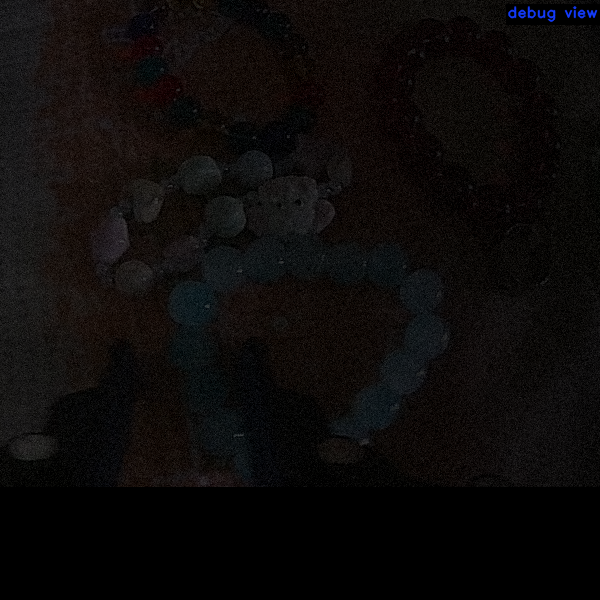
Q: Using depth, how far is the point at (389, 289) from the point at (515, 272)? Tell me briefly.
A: ~0.040 m
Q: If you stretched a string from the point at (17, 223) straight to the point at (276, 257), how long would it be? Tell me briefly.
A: Looks like 0.071 m.
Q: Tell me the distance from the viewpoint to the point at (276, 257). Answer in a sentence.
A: That's 0.129 m.
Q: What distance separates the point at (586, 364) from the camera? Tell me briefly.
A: Approximately 0.137 m.
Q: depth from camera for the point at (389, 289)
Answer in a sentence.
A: Its depth is about 0.134 m.
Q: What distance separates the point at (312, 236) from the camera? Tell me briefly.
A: Depth: 0.133 m.
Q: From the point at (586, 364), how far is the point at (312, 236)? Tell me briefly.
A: Around 0.096 m.
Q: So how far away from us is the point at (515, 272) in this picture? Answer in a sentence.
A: Its depth is about 0.139 m.
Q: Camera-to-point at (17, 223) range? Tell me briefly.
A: 0.121 m or so.
